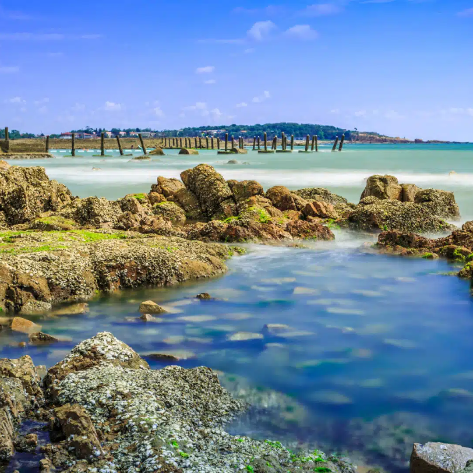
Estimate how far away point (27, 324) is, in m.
7.371
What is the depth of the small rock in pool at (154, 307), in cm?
821.9
